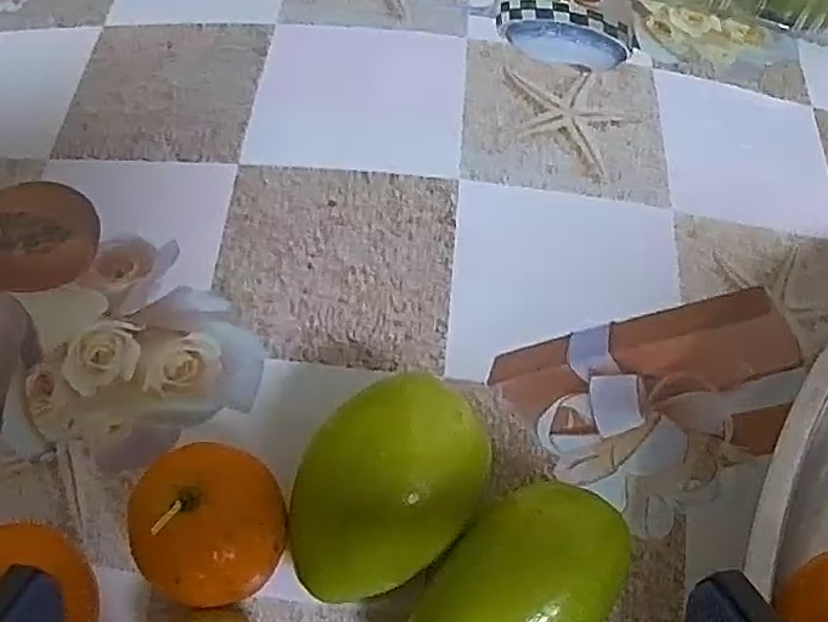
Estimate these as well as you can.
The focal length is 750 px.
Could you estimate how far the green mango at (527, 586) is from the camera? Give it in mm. 143 mm
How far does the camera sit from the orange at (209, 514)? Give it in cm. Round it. 15 cm
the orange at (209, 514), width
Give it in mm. 35 mm
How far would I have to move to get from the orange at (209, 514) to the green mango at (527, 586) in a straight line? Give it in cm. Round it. 7 cm
